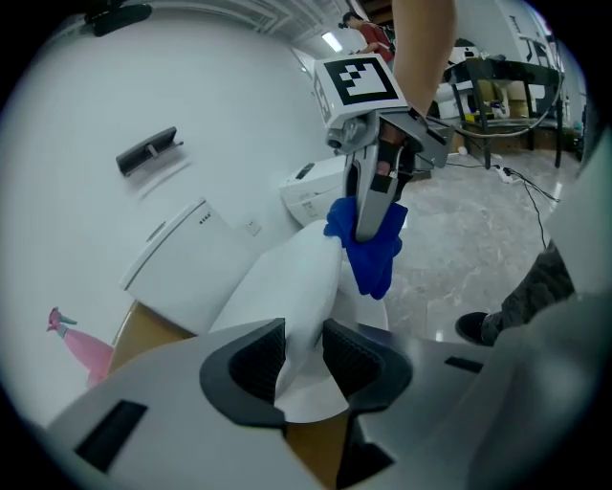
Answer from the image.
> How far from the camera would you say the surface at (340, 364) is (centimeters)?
That's 7 centimeters.
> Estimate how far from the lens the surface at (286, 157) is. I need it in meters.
1.07 meters.
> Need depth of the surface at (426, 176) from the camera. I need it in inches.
Estimated at 38 inches.
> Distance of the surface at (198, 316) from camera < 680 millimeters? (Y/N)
Y
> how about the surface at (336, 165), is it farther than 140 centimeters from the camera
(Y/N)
N
